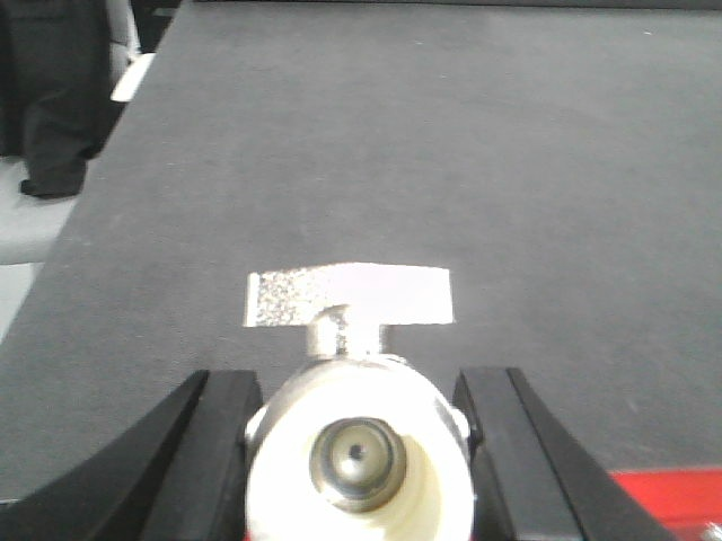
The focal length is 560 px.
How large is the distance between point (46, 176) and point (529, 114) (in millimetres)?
743

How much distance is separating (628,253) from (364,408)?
0.49m

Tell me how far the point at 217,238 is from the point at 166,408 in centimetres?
42.8

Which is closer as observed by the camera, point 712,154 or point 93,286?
point 93,286

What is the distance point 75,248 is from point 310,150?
26.0 centimetres

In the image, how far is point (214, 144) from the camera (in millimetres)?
629

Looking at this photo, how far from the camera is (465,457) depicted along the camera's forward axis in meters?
0.09

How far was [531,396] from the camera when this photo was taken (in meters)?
0.10

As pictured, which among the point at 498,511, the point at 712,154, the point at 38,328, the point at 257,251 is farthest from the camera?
the point at 712,154

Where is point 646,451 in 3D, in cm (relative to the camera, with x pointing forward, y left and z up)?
(37.2, -19.8, -13.7)

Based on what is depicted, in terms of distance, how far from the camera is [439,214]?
548 millimetres

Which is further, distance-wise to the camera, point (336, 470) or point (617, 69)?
point (617, 69)

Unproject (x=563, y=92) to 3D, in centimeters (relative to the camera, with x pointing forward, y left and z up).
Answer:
(73.1, -28.1, 19.9)

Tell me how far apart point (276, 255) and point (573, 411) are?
0.27 metres

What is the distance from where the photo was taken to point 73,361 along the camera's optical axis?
41.8 centimetres

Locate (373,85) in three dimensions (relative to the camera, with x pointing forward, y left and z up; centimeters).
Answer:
(73.5, -3.5, 21.2)

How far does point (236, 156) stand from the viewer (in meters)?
0.61

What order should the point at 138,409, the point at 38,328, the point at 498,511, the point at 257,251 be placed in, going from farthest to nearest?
1. the point at 257,251
2. the point at 38,328
3. the point at 138,409
4. the point at 498,511

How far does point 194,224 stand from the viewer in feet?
1.74

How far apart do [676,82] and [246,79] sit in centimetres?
57.9

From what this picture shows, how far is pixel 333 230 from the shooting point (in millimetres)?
528

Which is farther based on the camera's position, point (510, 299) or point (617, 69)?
point (617, 69)

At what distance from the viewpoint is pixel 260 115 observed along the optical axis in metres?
0.67
